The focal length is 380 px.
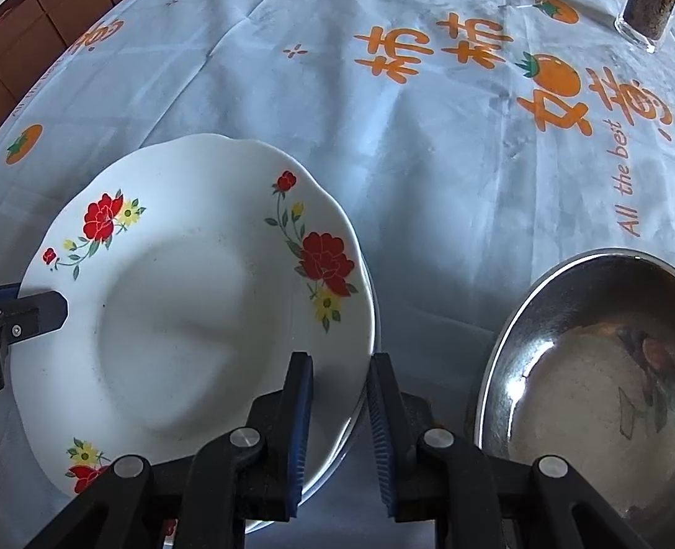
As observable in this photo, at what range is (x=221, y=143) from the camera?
0.162m

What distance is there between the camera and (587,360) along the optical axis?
12.7 centimetres

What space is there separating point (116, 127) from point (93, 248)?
0.150 meters

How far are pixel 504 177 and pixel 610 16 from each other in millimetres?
354

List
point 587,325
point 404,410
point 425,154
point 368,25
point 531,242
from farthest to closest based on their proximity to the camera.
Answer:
point 368,25 → point 425,154 → point 531,242 → point 587,325 → point 404,410

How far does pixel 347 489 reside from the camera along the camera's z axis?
0.485ft

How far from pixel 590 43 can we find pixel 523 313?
1.106 feet

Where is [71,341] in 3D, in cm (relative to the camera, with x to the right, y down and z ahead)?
(-13.5, 3.5, 15.7)

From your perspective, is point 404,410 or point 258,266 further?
point 258,266

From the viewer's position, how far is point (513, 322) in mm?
111

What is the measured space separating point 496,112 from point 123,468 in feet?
0.877

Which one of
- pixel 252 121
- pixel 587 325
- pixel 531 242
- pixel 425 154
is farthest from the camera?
pixel 252 121

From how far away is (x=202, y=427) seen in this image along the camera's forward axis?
0.470 ft

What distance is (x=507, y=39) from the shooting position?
261mm

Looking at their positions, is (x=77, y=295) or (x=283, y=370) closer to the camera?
(x=283, y=370)

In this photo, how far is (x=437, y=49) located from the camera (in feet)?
0.840

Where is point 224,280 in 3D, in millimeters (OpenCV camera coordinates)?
(-51, 3, 166)

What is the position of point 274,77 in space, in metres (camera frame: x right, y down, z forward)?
(-0.047, -0.147, 0.256)

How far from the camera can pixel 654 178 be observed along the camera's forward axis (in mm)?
196

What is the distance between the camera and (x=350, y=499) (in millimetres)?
146

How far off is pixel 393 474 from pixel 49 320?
17.0cm

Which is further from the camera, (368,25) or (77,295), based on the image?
(368,25)

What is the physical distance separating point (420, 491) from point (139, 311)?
153mm
